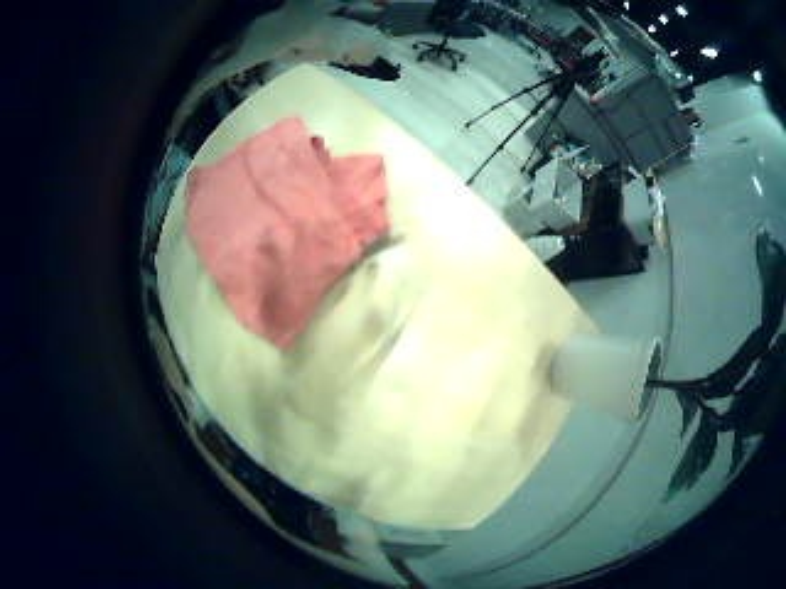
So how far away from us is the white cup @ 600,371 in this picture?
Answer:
~10.5 in
